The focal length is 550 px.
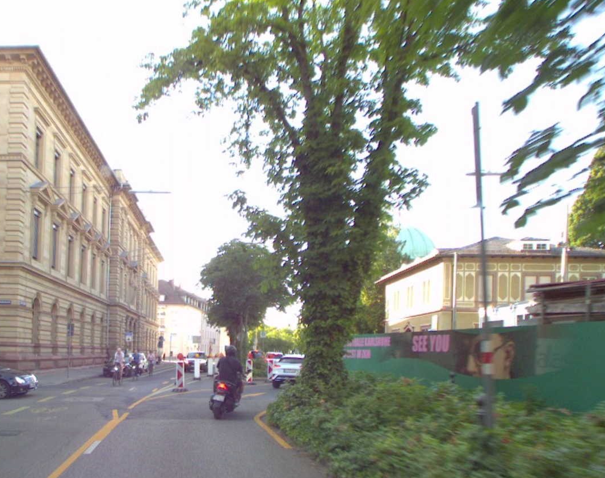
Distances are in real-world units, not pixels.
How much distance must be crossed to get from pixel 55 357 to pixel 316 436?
87.0 feet

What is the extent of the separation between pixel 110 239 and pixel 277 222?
38241 millimetres

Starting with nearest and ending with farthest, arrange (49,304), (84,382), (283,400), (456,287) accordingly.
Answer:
(283,400) → (84,382) → (49,304) → (456,287)

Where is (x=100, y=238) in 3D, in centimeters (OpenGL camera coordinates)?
(-1591, 45, -4198)

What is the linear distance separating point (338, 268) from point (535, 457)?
249 inches

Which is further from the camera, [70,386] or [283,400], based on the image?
[70,386]

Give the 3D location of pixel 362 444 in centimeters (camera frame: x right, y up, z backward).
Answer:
(68, -236, -657)

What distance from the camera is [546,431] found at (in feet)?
21.9

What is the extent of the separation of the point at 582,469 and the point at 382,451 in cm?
185

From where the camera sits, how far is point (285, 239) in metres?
11.0

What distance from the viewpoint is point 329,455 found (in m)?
7.37

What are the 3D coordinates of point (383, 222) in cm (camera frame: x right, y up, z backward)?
(139, 26, -1168)

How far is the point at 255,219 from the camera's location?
10.8 metres

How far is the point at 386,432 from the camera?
7348 millimetres

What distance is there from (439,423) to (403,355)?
6930 millimetres

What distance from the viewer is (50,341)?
2960 cm

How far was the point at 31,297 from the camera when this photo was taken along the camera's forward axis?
26.6 m

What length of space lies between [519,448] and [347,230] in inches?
269

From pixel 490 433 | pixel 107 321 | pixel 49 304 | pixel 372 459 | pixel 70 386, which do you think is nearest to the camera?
pixel 372 459

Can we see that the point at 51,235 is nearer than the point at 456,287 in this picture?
Yes

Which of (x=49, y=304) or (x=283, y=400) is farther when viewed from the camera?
(x=49, y=304)

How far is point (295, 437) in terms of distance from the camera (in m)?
9.07

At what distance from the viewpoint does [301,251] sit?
13.0 meters
